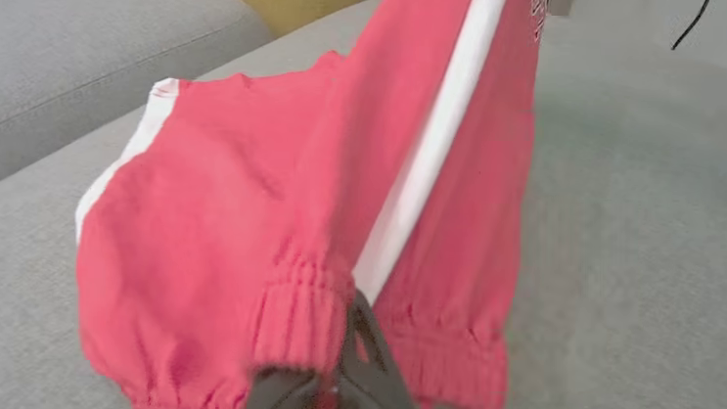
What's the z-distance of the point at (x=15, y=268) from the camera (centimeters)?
20.8 cm.
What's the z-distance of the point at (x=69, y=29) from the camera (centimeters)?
46.6 cm.
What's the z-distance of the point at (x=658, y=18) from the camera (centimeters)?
98.6 cm.
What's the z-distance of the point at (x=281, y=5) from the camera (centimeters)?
67.6 cm.
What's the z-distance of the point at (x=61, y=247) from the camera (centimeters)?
21.9 cm.
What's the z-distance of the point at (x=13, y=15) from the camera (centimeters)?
46.9 cm.
